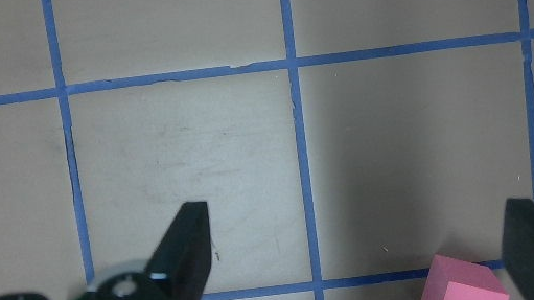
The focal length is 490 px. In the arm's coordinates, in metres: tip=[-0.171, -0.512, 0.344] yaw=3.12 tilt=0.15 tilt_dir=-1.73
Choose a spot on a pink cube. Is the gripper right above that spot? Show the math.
Pink cube: pixel (464, 299)
Going straight down, the gripper lands at: (333, 108)
Gap right in the image ≈ 0.119 m
Gap up in the image ≈ -0.174 m
Image right, in the arm's axes = (cos(yaw), sin(yaw)) = (cos(3.12), sin(3.12)) = (-1.000, 0.022)
Image up, in the arm's axes = (-sin(yaw), cos(yaw)) = (-0.022, -1.000)
Move = gap right · image right + gap up · image up = 0.119 · (-1.000, 0.022) + (-0.174) · (-0.022, -1.000) = (-0.115, 0.177) m
Target = tip + move = (-0.171, -0.512) + (-0.115, 0.177) = (-0.286, -0.335) m
Length of the move = √((-0.115)² + 0.177²) = 0.211 m
Lined up (within 0.02 m)? 0.211 ≥ 0.02, so no
